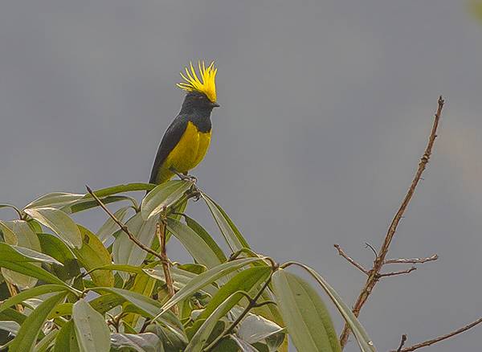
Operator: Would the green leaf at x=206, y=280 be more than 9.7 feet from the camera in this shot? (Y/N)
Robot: N.
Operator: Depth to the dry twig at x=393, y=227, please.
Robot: 5.6 feet.
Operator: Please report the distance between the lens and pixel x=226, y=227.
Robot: 6.0 feet.
